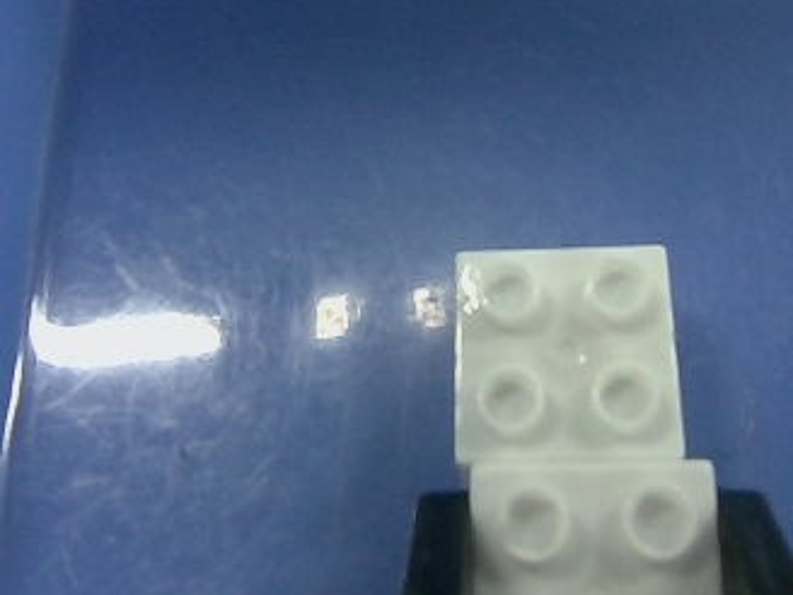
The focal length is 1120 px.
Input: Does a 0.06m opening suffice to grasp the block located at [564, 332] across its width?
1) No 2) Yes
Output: 2
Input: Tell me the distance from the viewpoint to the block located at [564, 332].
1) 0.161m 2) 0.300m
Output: 1
